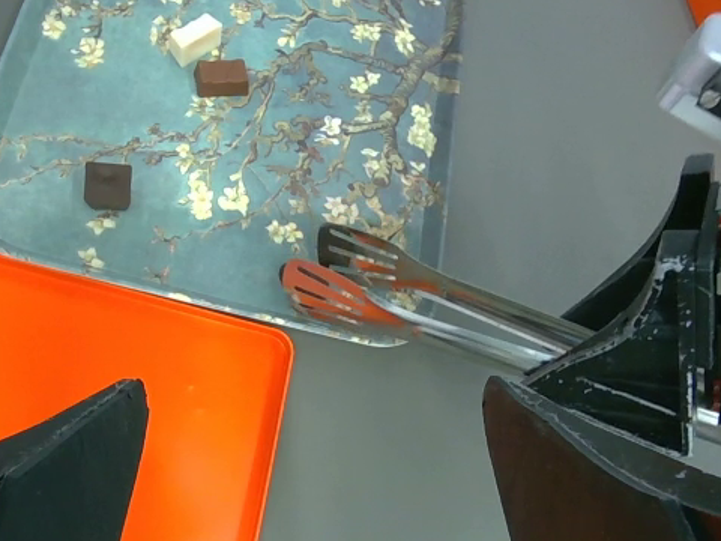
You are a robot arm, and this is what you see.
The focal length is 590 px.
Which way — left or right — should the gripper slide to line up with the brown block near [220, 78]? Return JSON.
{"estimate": "left"}
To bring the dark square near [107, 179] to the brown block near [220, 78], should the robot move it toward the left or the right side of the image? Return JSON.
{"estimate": "right"}
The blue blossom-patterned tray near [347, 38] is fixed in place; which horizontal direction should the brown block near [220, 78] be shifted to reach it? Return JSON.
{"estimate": "right"}
